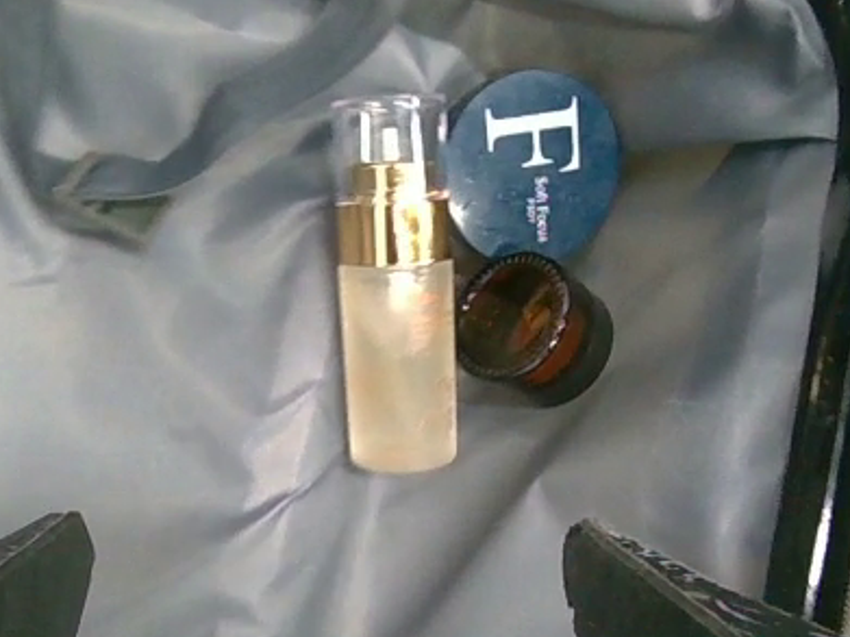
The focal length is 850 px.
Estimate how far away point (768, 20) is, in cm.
23.5
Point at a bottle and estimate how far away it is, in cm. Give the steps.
Position in the image: (385, 138)
Edges: (386, 96), (405, 472)
Span in pixels = √((405 - 386)² + (472 - 96)²) = 376 px
Physical span ≈ 11.9 cm
Depth = focal length · physical span / span in pixels = 850 · 11.9 / 376 = 26.9 cm
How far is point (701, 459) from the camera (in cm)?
23.7
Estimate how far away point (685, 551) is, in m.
0.24
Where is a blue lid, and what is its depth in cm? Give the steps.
Position in the image: (531, 155)
Edges: (526, 251), (537, 71)
Span in pixels = √((537 - 526)² + (251 - 71)²) = 180 px
Physical span ≈ 5.8 cm
Depth = focal length · physical span / span in pixels = 850 · 5.8 / 180 = 27.4 cm
